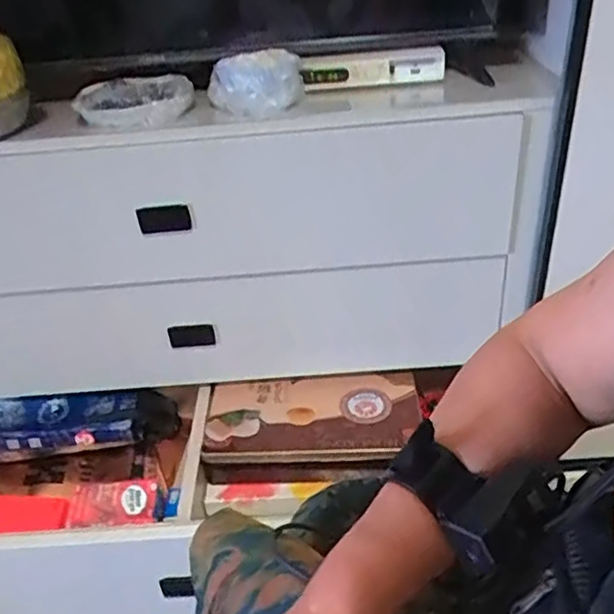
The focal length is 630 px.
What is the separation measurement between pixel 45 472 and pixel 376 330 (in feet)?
2.059

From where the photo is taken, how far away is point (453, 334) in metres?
1.015

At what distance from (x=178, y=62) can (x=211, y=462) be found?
58.4 cm

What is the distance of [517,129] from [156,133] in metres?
0.482

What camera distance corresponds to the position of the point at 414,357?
3.411 feet

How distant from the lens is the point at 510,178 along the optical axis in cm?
88.2

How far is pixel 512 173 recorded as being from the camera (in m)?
0.882

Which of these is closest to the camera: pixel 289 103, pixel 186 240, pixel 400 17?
pixel 289 103

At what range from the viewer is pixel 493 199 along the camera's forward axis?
35.32 inches

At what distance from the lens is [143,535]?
2.725 feet

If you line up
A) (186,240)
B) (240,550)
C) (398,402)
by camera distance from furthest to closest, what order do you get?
(398,402) → (186,240) → (240,550)

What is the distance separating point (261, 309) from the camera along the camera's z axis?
98.6cm

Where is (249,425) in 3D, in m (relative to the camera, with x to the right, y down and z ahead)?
(-0.091, 0.186, 0.988)

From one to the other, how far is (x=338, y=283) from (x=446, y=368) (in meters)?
0.251

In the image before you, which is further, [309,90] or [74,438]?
[74,438]

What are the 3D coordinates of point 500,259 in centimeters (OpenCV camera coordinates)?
(28.8, -7.1, 93.9)

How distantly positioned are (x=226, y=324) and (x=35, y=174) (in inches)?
14.19

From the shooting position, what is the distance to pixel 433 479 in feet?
1.197

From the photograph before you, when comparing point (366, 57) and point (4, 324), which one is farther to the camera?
point (4, 324)

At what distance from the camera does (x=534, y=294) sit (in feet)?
3.089

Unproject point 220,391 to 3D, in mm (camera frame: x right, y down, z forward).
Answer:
(-148, 144, 1074)

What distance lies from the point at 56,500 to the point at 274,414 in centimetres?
35.6
